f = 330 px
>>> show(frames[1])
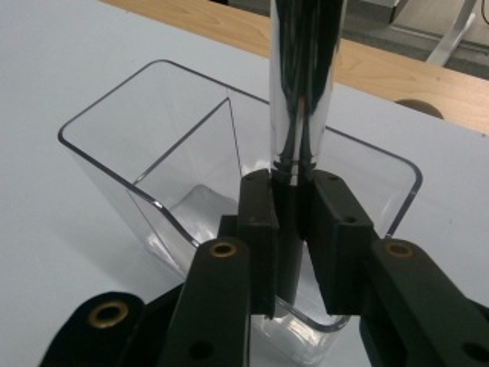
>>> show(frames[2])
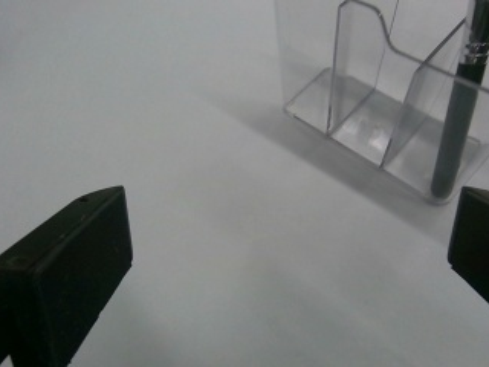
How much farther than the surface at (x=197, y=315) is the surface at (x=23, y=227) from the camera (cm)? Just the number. 4.6
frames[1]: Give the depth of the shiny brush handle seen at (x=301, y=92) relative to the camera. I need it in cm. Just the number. 7.4
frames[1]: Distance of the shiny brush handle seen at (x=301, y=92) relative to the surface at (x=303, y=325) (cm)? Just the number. 5.7
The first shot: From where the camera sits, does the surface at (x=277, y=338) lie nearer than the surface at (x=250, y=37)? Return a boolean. True
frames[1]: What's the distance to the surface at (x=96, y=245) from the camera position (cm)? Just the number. 22.1
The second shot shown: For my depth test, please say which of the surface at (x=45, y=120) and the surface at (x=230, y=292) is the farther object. surface at (x=45, y=120)
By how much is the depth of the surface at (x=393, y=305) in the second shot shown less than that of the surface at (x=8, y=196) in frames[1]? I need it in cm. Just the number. 8.3
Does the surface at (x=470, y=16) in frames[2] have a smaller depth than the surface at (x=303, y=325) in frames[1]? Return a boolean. False
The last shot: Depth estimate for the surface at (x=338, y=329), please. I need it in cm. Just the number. 16.8
